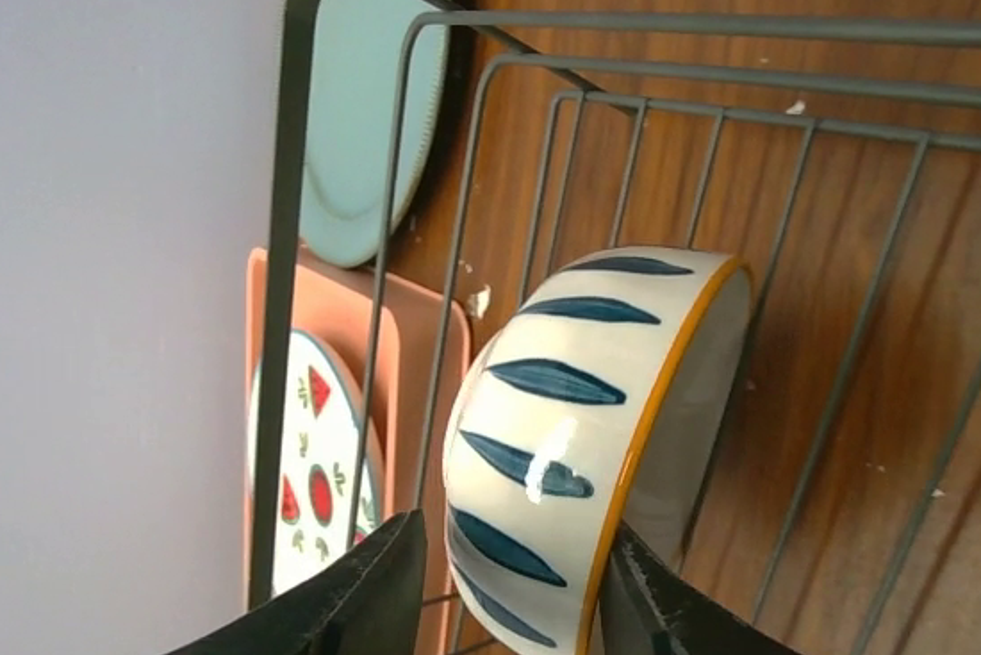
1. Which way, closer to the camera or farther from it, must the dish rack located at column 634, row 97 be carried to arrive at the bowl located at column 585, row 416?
closer
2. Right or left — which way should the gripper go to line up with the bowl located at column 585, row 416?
right
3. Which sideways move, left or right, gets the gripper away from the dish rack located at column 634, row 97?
left
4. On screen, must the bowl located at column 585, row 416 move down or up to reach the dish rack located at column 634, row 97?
up
